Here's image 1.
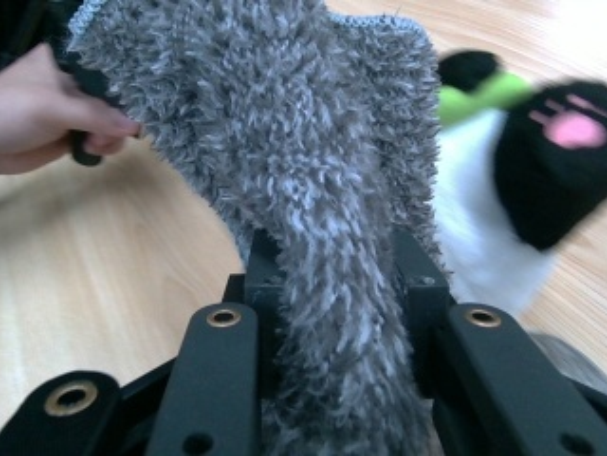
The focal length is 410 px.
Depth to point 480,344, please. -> around 6.5 centimetres
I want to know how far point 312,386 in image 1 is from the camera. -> around 7.3 centimetres
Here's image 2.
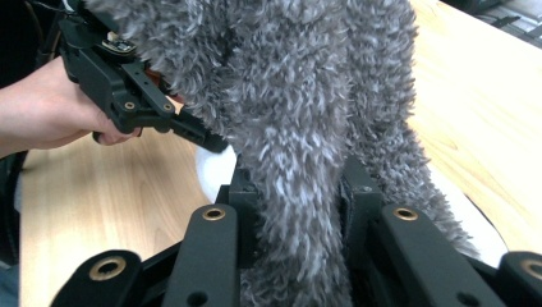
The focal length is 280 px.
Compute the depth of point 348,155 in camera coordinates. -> around 9.5 centimetres
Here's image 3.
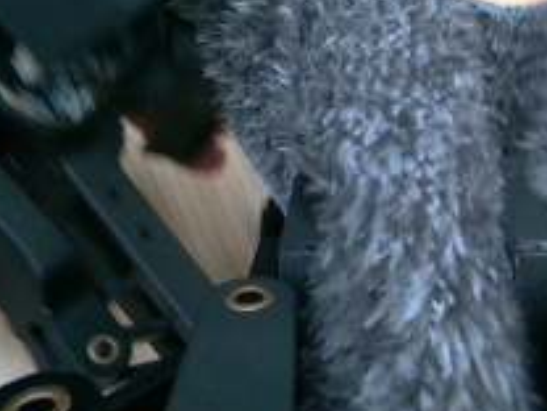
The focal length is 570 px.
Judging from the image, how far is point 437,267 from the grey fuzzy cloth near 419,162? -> around 1.4 centimetres
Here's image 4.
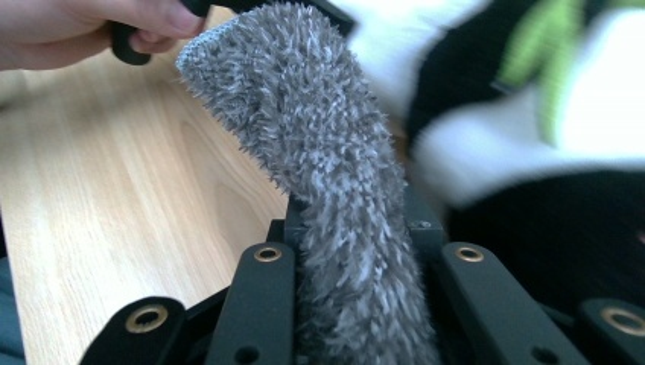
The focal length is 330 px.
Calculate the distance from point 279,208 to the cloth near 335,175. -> around 12.1 centimetres
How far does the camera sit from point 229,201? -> around 20.0 centimetres
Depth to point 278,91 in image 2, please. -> around 7.8 centimetres
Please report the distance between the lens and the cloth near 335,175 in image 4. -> around 7.9 centimetres
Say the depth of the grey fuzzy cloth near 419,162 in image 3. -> around 7.5 centimetres
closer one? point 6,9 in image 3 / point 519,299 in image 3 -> point 519,299 in image 3
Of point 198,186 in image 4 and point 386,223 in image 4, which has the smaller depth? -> point 386,223 in image 4
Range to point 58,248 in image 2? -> around 26.2 centimetres
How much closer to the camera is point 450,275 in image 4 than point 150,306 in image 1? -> 20.3 centimetres
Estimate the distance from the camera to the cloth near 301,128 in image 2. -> around 7.7 centimetres
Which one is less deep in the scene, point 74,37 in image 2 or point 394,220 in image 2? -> point 394,220 in image 2
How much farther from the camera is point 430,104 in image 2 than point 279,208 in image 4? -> 10.5 centimetres
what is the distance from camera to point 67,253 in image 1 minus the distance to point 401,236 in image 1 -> around 21.3 centimetres
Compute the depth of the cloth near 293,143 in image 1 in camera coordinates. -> around 8.3 centimetres
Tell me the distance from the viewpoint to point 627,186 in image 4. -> around 8.9 centimetres
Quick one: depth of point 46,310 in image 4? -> around 18.0 centimetres
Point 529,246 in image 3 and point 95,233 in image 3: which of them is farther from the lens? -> point 95,233 in image 3
